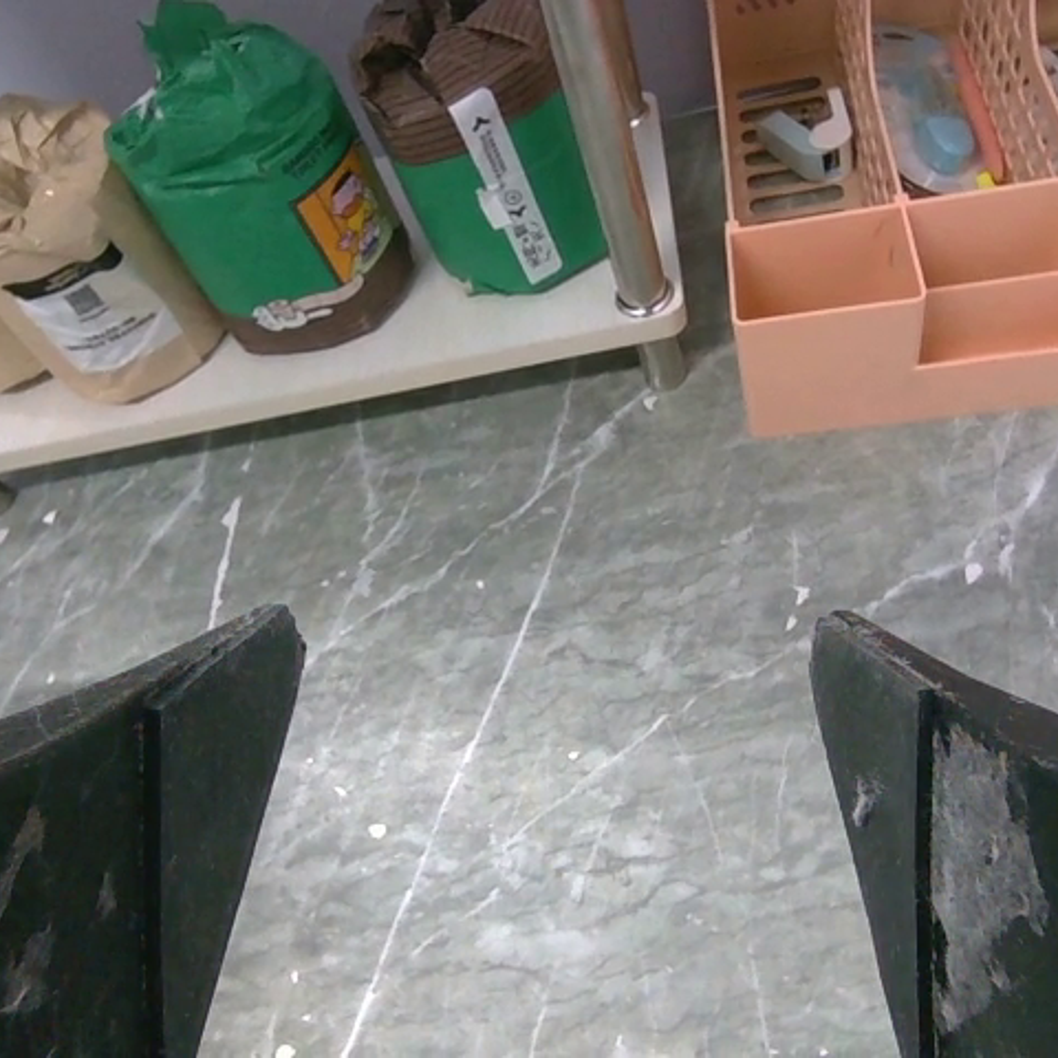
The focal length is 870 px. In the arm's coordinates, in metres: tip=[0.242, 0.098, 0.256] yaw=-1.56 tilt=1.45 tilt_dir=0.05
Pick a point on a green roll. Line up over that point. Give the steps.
Green roll: at (252, 188)
Going straight down, the gripper lands at: (740, 879)
Offset right in the picture ≈ -0.179 m
Offset up in the picture ≈ 0.274 m
Picture right, in the arm's axes = (cos(yaw), sin(yaw)) = (cos(-1.56), sin(-1.56)) = (0.011, -1.000)
Picture up, in the arm's axes = (-sin(yaw), cos(yaw)) = (1.000, 0.011)
Move = offset right × picture right + offset up × picture up = -0.179 × (0.011, -1.000) + 0.274 × (1.000, 0.011) = (0.272, 0.182) m
Target = tip + move = (0.242, 0.098) + (0.272, 0.182) = (0.514, 0.280) m
Length of the move = √(0.272² + 0.182²) = 0.327 m
Lined up before the move (within 0.02 m)? 0.327 ≥ 0.02, so no
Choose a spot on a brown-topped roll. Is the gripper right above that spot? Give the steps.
Brown-topped roll: at (472, 142)
Going straight down, the gripper lands at: (740, 879)
Offset right in the picture ≈ -0.074 m
Offset up in the picture ≈ 0.280 m
Picture right, in the arm's axes = (cos(yaw), sin(yaw)) = (cos(-1.56), sin(-1.56)) = (0.011, -1.000)
Picture up, in the arm's axes = (-sin(yaw), cos(yaw)) = (1.000, 0.011)
Move = offset right × picture right + offset up × picture up = -0.074 × (0.011, -1.000) + 0.280 × (1.000, 0.011) = (0.279, 0.077) m
Target = tip + move = (0.242, 0.098) + (0.279, 0.077) = (0.521, 0.175) m
Length of the move = √(0.279² + 0.077²) = 0.289 m
Lined up (within 0.02 m)? 0.289 ≥ 0.02, so no
